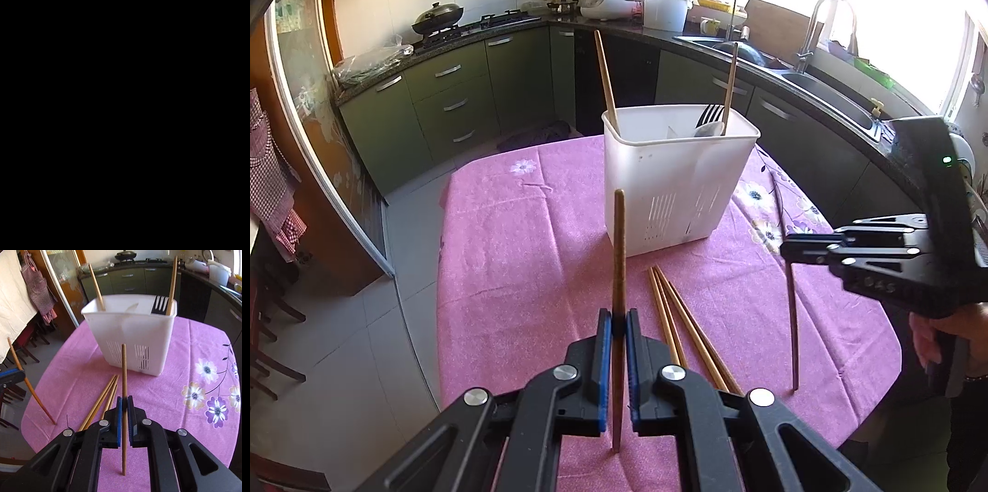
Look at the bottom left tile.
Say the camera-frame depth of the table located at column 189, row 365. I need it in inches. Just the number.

9.4

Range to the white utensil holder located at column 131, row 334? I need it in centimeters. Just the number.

15.3

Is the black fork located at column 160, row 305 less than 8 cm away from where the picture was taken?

no

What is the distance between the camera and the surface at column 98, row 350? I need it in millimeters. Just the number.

316

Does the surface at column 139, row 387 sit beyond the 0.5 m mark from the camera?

no

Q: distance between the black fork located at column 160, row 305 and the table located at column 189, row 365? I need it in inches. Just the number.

6.4

